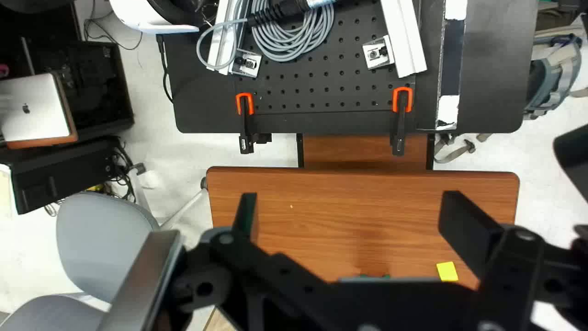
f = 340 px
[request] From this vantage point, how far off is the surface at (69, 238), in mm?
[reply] 1302
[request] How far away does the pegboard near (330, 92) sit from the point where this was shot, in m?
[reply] 0.569
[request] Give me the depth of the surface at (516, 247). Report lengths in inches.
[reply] 4.4
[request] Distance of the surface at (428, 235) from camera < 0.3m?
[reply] no
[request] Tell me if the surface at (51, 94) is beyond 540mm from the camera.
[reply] yes
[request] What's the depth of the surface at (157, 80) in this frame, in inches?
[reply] 60.2
